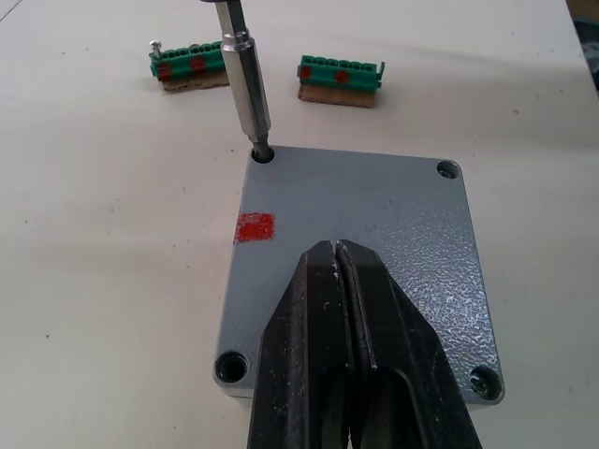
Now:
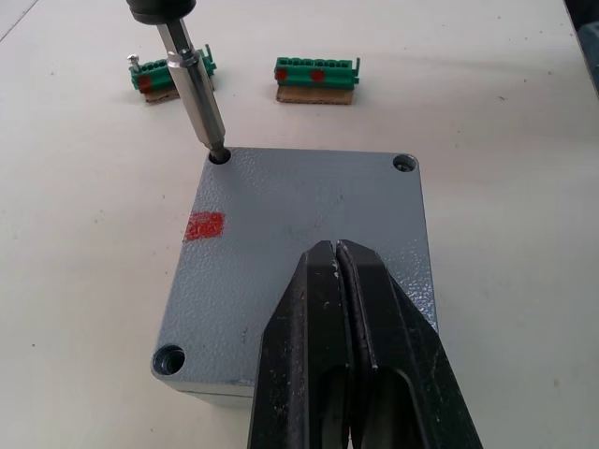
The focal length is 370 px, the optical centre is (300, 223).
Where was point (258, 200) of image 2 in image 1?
[308, 204]
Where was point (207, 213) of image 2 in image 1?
[256, 214]
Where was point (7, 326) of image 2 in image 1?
[24, 318]
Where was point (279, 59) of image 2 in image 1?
[304, 57]
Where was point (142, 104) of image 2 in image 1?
[160, 92]
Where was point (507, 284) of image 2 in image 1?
[523, 293]
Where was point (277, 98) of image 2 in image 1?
[299, 96]
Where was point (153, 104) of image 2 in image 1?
[172, 93]
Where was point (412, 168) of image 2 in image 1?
[454, 175]
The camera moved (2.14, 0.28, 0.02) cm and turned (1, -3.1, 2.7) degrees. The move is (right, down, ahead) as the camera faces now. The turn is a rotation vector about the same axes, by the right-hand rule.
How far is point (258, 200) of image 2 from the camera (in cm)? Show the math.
In image 1: (308, 204)
Lens distortion: small
Corrected for the turn = (308, 204) rotated by (-1, 3.1, -2.7) degrees = (327, 210)
Shift in x = 327 - 258 = 69 px
Pixels from centre = 327 - 300 = 27 px
Depth = (focal length × move right - pixels from centre × move ahead) / shift = (370 × 2.14 - 27 × 0.02) / 69 = (791.8 - 0.54) / 69 = 791.26 / 69 = 11.5 cm
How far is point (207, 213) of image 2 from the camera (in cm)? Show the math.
In image 1: (256, 214)
Lens distortion: small
Corrected for the turn = (256, 214) rotated by (-1, 3.1, -2.7) degrees = (276, 222)
Shift in x = 276 - 207 = 69 px
Pixels from centre = 276 - 300 = -24 px
Depth = (focal length × move right - pixels from centre × move ahead) / shift = (370 × 2.14 - (-24) × 0.02) / 69 = (791.8 - (-0.48)) / 69 = 792.28 / 69 = 11.5 cm
